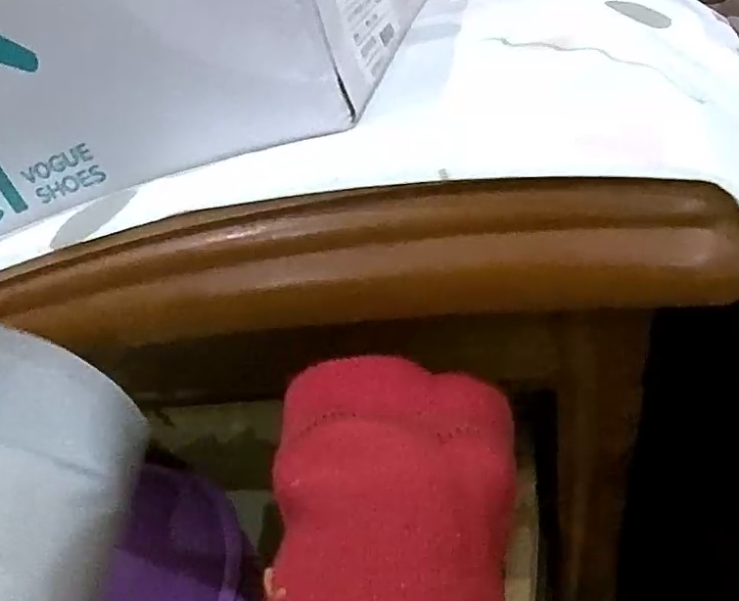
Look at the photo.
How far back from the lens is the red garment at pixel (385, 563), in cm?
Looks like 8.8 centimetres.
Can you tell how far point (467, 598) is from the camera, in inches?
Approximately 3.3 inches.
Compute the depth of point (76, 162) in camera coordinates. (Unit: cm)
Around 18.5 centimetres.
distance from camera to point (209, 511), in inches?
Its depth is about 11.4 inches.
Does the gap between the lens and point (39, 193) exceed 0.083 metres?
yes
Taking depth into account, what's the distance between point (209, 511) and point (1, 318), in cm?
Looks like 16.1 centimetres.
